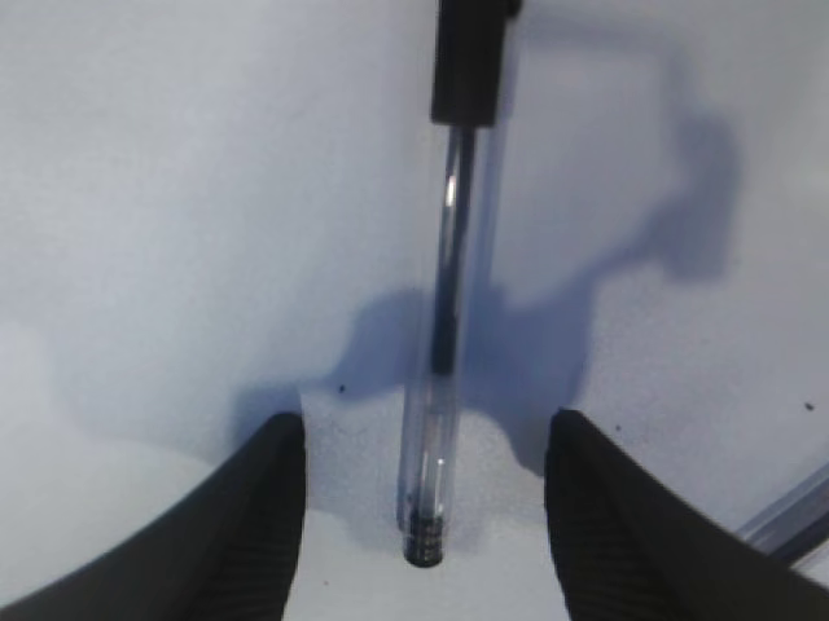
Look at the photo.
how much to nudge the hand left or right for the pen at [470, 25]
I'd say 0.6 cm to the right.
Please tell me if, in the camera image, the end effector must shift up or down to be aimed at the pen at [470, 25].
Nudge it up.
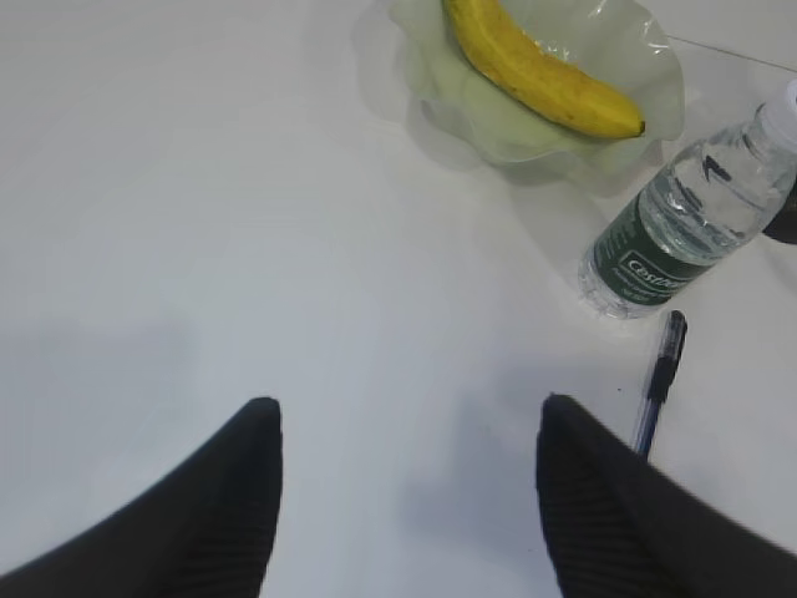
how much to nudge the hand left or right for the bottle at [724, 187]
I'd say 15.5 cm to the right.
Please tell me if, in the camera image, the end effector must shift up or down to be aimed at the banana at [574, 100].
Nudge it up.
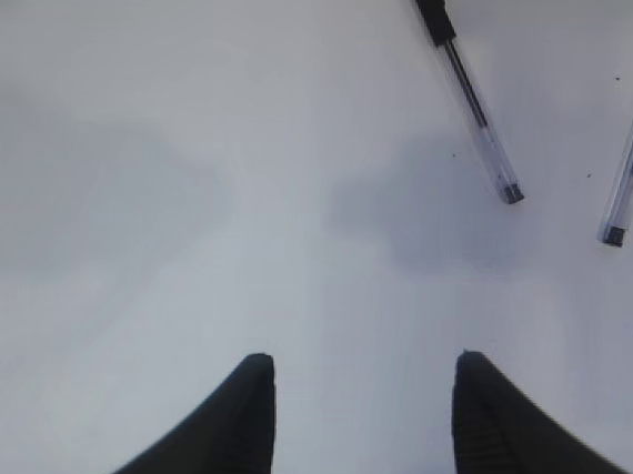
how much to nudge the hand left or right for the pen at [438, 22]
I'd say 3.5 cm to the right.
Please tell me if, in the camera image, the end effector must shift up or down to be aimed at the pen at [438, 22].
Nudge it up.
